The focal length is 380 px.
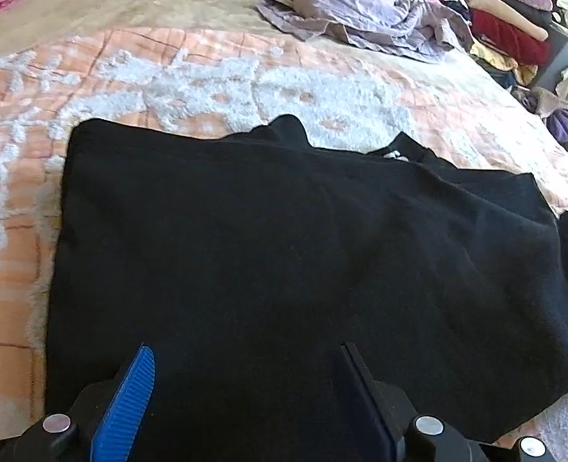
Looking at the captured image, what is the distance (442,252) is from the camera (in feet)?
0.733

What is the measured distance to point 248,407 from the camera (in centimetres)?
12.8

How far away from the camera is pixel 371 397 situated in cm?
8.6

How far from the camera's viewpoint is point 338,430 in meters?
0.138

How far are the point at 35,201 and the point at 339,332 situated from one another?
19.5 cm

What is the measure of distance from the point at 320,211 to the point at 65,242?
0.473ft

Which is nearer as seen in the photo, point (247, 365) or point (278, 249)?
point (247, 365)

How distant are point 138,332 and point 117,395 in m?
0.058

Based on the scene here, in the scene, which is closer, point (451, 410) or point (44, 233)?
point (451, 410)

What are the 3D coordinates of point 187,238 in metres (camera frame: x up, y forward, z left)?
(-0.003, 0.176, 0.046)

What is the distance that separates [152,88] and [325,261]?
0.831ft

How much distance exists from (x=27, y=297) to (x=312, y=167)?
7.61 inches

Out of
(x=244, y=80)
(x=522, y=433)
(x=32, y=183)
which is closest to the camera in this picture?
(x=522, y=433)

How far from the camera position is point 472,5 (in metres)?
1.328

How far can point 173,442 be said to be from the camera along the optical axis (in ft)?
0.389

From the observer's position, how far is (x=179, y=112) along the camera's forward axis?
1.005 feet

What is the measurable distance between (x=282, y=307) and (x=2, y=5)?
0.867 m

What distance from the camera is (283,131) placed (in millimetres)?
274

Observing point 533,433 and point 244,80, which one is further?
point 244,80

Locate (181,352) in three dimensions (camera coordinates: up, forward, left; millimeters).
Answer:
(-46, 135, 39)

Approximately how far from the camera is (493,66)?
4.749 feet

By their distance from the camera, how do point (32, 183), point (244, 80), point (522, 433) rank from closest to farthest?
1. point (522, 433)
2. point (32, 183)
3. point (244, 80)

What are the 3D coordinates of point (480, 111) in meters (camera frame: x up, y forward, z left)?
(0.204, 0.550, -0.334)
